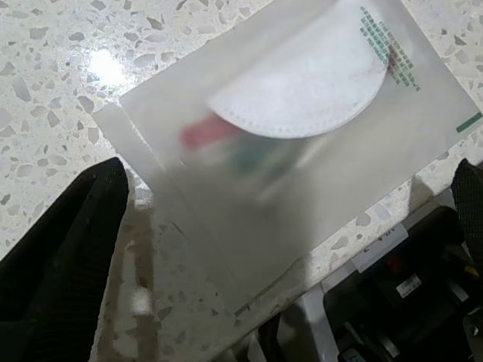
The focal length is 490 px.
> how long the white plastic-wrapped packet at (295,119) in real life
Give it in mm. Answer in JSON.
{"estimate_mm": 98}
